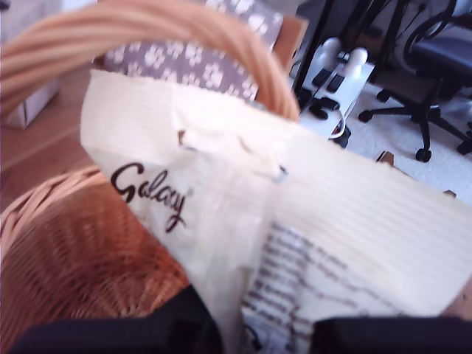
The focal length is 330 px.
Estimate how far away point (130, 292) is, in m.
0.296
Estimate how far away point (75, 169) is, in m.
0.400
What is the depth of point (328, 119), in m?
1.236
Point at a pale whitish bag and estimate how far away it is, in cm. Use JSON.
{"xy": [336, 235], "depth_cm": 7.3}
